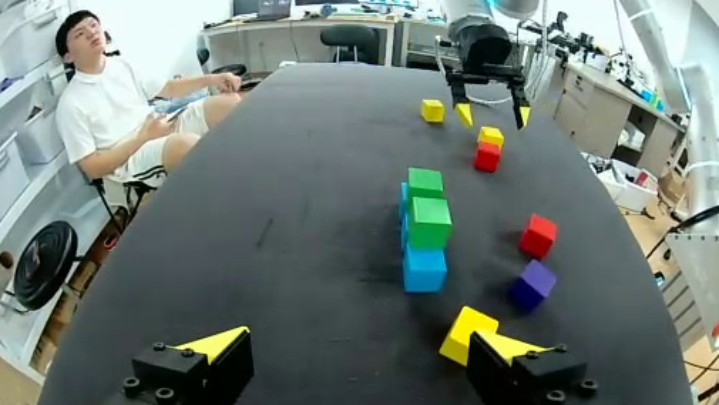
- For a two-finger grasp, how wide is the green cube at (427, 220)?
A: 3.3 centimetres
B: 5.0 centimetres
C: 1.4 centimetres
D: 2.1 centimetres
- A
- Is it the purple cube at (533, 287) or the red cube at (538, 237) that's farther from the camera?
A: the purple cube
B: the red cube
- B
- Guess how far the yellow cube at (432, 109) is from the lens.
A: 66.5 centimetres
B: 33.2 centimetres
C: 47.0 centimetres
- C
